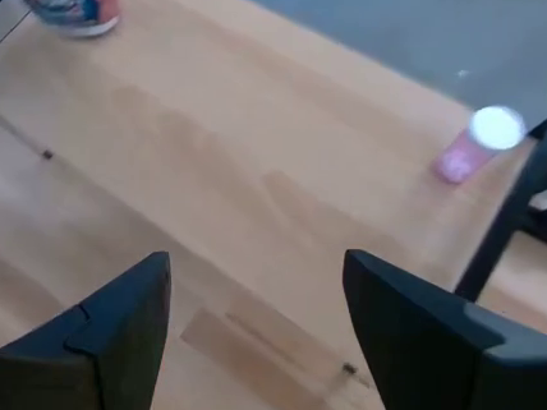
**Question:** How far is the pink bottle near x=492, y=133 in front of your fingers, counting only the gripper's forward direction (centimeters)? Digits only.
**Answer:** 12.5

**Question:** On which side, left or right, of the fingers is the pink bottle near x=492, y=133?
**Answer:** right

